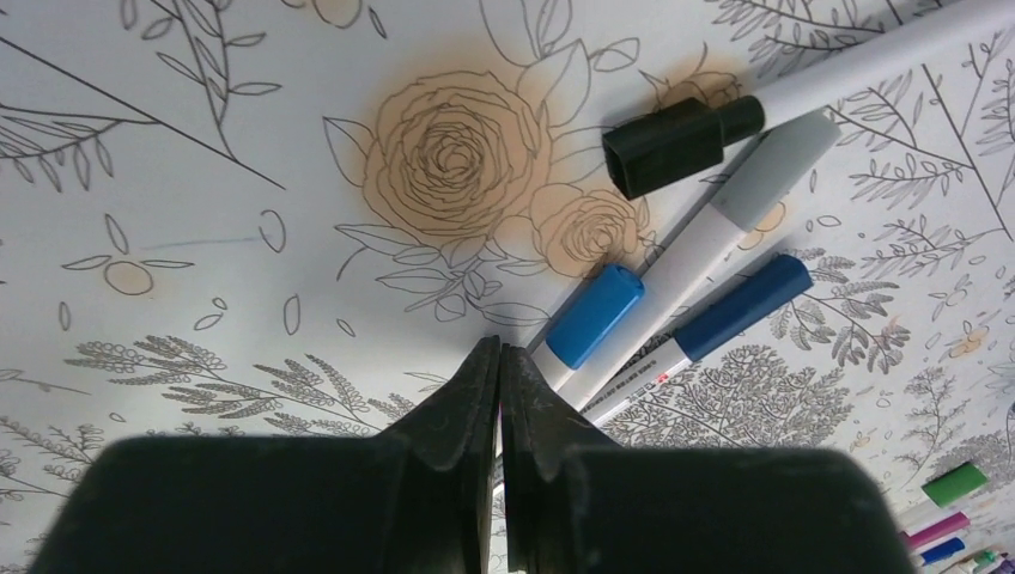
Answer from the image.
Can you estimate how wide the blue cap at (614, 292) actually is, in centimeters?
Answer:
Around 1.2 cm, I'd say.
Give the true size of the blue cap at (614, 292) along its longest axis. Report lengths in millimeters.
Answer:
Probably 32 mm.
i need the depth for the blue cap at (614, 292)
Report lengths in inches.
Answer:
Close to 5.4 in.
